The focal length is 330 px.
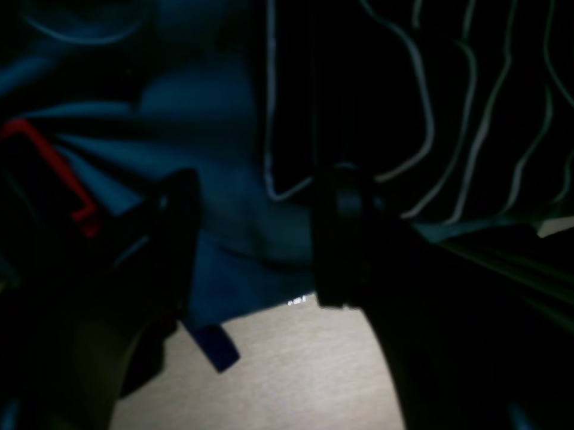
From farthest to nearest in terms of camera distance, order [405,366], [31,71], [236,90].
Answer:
1. [236,90]
2. [31,71]
3. [405,366]

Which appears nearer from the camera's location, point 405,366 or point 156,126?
point 405,366

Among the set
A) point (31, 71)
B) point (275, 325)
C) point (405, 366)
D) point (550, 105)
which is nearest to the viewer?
point (405, 366)

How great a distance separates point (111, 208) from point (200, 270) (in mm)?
42

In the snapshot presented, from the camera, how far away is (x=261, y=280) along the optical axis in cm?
14.4

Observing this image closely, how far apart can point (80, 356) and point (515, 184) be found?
210 mm

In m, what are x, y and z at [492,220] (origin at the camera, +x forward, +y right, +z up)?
(0.191, 0.115, -0.003)

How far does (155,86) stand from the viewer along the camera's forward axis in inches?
4.45

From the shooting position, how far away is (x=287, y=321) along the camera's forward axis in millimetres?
805

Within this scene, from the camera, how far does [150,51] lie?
10.9cm

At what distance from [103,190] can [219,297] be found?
6.1 centimetres

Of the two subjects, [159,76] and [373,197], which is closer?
[373,197]

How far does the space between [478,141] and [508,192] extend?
38 mm

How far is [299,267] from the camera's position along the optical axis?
15.5cm

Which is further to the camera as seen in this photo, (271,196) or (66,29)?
(271,196)

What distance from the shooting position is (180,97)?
118 mm

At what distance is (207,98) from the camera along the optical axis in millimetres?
121

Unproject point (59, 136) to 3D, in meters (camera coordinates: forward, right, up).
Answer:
(0.105, -0.078, 0.027)

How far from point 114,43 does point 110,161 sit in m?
0.04

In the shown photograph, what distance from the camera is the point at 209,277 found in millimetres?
132

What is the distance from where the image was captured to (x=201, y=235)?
135 mm

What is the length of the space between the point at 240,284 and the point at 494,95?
0.498 ft

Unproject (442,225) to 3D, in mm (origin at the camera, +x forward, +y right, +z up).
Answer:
(180, 82, -6)
